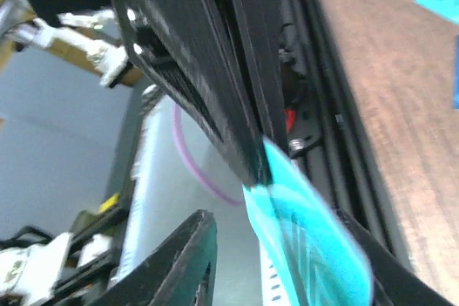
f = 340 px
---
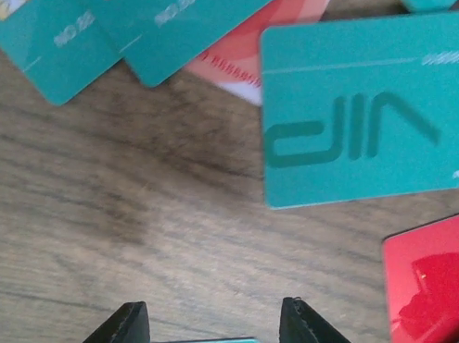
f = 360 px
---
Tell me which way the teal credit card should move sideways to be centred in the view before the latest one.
left

